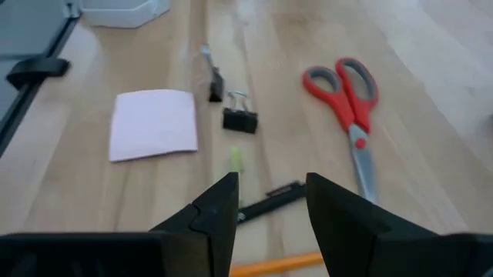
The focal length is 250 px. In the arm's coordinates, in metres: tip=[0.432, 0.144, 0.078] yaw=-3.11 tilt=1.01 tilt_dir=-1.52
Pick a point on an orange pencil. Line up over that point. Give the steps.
Orange pencil: pixel (279, 265)
Spot straight below the gripper: (266, 238)
Error right in the picture ≈ 0.006 m
Error up in the picture ≈ -0.018 m
Picture right, in the arm's axes = (cos(yaw), sin(yaw)) = (cos(-3.11), sin(-3.11)) = (-1.000, -0.032)
Picture up, in the arm's axes = (-sin(yaw), cos(yaw)) = (0.032, -1.000)
Move = error right * picture right + error up * picture up = 0.006 * (-1.000, -0.032) + (-0.018) * (0.032, -1.000) = (-0.007, 0.018) m
New position = tip + move = (0.432, 0.144) + (-0.007, 0.018) = (0.425, 0.162) m
Length of the move = sqrt((-0.007)^2 + 0.018^2) = 0.019 m
Lined up before moving (within 0.02 m)? 0.019 < 0.02, so yes
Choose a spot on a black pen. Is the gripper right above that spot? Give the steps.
Black pen: pixel (269, 198)
Spot straight below the gripper: (266, 238)
Error right in the picture ≈ 0.003 m
Error up in the picture ≈ 0.028 m
Picture right, in the arm's axes = (cos(yaw), sin(yaw)) = (cos(-3.11), sin(-3.11)) = (-1.000, -0.032)
Picture up, in the arm's axes = (-sin(yaw), cos(yaw)) = (0.032, -1.000)
Move = error right * picture right + error up * picture up = 0.003 * (-1.000, -0.032) + 0.028 * (0.032, -1.000) = (-0.002, -0.028) m
New position = tip + move = (0.432, 0.144) + (-0.002, -0.028) = (0.430, 0.116) m
Length of the move = sqrt((-0.002)^2 + (-0.028)^2) = 0.028 m
Lined up (within 0.02 m)? 0.028 >= 0.02, so no
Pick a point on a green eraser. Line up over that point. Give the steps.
Green eraser: pixel (234, 160)
Spot straight below the gripper: (266, 238)
Error right in the picture ≈ -0.025 m
Error up in the picture ≈ 0.062 m
Picture right, in the arm's axes = (cos(yaw), sin(yaw)) = (cos(-3.11), sin(-3.11)) = (-1.000, -0.032)
Picture up, in the arm's axes = (-sin(yaw), cos(yaw)) = (0.032, -1.000)
Move = error right * picture right + error up * picture up = -0.025 * (-1.000, -0.032) + 0.062 * (0.032, -1.000) = (0.027, -0.061) m
New position = tip + move = (0.432, 0.144) + (0.027, -0.061) = (0.459, 0.083) m
Length of the move = sqrt(0.027^2 + (-0.061)^2) = 0.067 m
Lined up before moving (within 0.02 m)? 0.067 >= 0.02, so no
